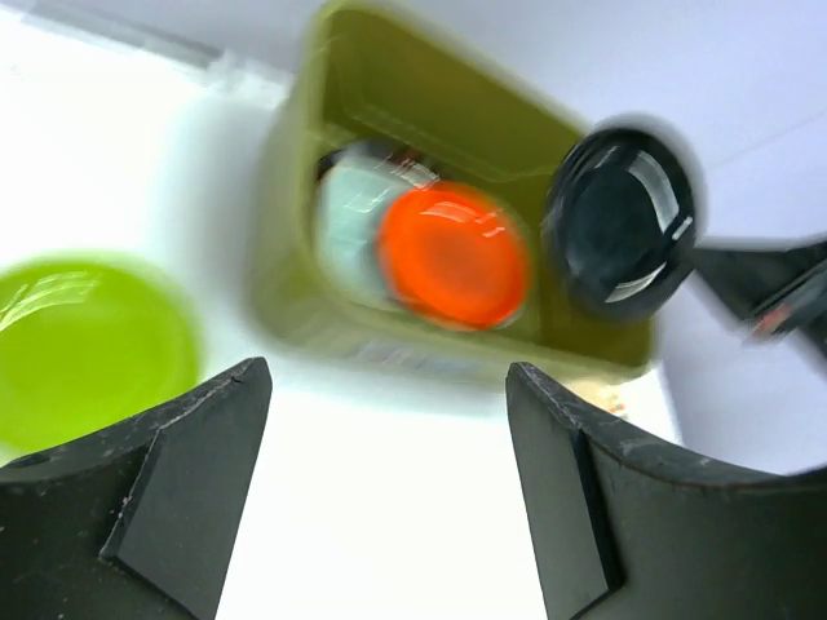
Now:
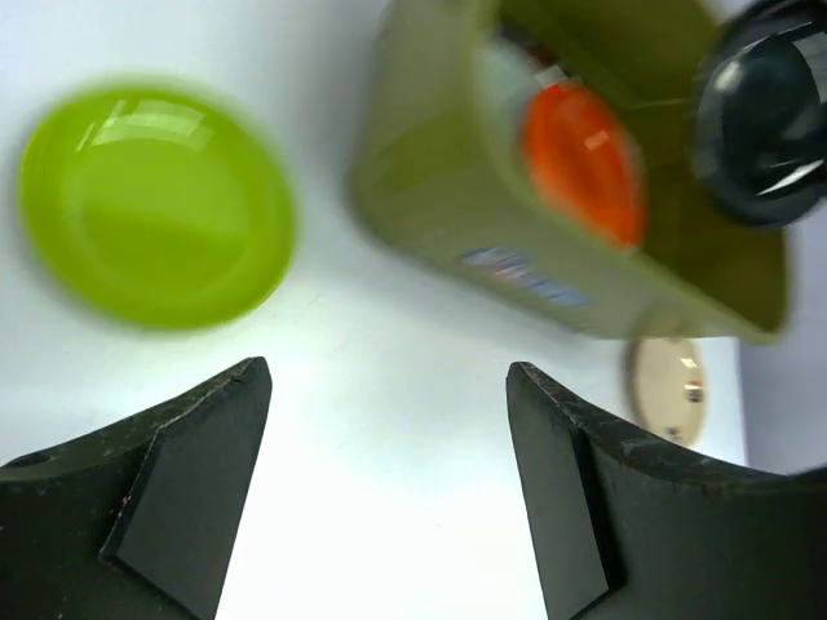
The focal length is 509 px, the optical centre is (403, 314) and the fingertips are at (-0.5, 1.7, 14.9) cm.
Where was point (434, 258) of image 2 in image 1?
[337, 353]
